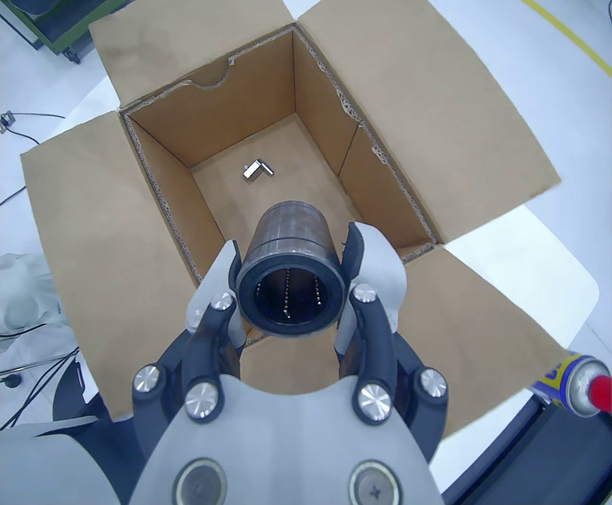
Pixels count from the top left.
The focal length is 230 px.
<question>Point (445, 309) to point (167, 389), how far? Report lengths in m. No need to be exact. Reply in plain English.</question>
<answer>Point (445, 309) and point (167, 389) sit about 0.20 m from each other.</answer>
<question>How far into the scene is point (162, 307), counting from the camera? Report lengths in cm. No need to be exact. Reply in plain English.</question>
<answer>The distance between the lens and point (162, 307) is 22 cm.</answer>
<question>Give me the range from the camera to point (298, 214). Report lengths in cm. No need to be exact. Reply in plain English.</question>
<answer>The camera sees point (298, 214) at a depth of 13 cm.</answer>
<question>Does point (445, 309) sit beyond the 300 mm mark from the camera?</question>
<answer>No</answer>
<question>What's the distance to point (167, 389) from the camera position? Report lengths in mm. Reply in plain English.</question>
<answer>The distance between the lens and point (167, 389) is 68 mm.</answer>
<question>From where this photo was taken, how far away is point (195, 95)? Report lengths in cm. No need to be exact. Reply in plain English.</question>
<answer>The depth of point (195, 95) is 28 cm.</answer>
